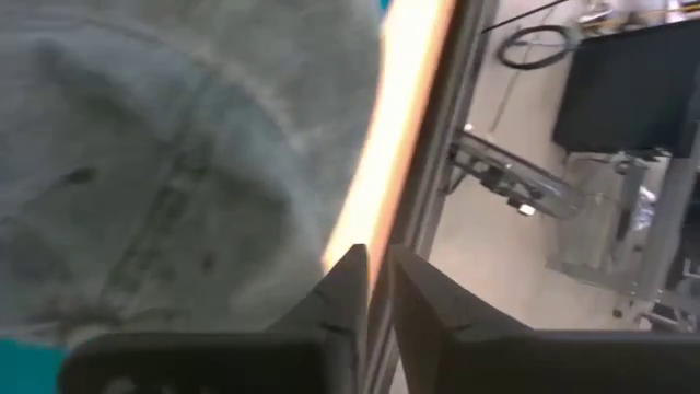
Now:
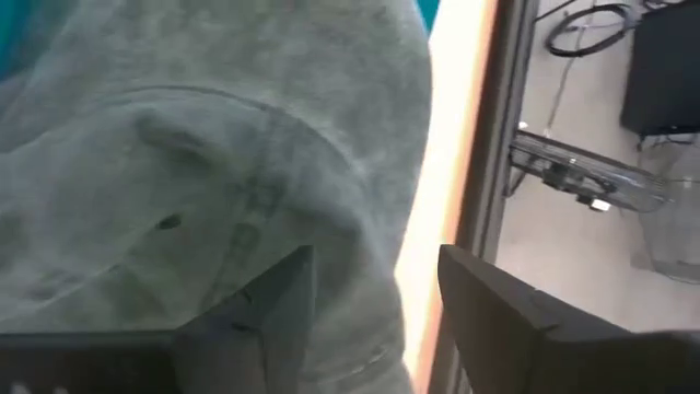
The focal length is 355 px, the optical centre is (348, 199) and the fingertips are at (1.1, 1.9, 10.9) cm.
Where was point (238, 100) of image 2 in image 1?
[169, 51]
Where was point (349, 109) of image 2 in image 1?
[292, 79]
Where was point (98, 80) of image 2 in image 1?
out of view
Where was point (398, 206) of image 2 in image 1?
[336, 187]
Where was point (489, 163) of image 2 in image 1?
[430, 159]
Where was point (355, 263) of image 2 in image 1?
[281, 235]
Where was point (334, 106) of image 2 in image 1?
[275, 74]
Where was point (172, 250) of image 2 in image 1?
[80, 205]
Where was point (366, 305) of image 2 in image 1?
[291, 283]
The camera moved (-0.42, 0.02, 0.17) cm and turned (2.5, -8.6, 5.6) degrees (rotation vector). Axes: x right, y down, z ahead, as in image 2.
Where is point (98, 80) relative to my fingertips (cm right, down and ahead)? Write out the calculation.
Same point in image 1: out of view, so can't triangulate
Estimated depth ~ 12.4 cm
Right of the camera = (x - centre x) * depth / focal length = (98 - 348) * 12.4 / 355 = -8.7 cm
Down from the camera = (y - centre y) * depth / focal length = (80 - 199) * 12.4 / 355 = -4.2 cm
Offset = (right, down, depth) - fingertips = (-8.7, -4.2, 12.4) - (1.1, 1.9, 10.9) = (-9.8, -6.1, 1.5) cm
Between the fingers? no
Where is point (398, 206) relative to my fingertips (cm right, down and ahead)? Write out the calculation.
Same point in image 1: (336, 187)
Lens distortion: small
Without the rotation = (336, 187) rotated by (-2.5, 8.6, -5.6) degrees = (389, 201)
Parallax in x = 389 - 398 = -9 px, too small to triangulate
Estimated depth ~ 17.1 cm
Right of the camera = (x - centre x) * depth / focal length = (398 - 348) * 17.1 / 355 = 2.4 cm
Down from the camera = (y - centre y) * depth / focal length = (206 - 199) * 17.1 / 355 = 0.3 cm
Offset = (right, down, depth) - fingertips = (2.4, 0.3, 17.1) - (1.1, 1.9, 10.9) = (1.3, -1.6, 6.2) cm
Between the fingers? no
